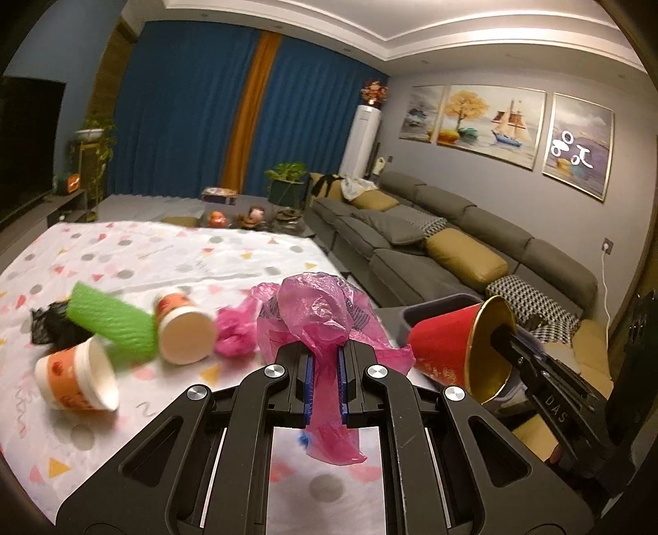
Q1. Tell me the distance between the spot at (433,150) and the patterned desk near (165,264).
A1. Looks like 276.7 centimeters.

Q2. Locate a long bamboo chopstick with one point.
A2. I can't tell, because I don't see any long bamboo chopstick.

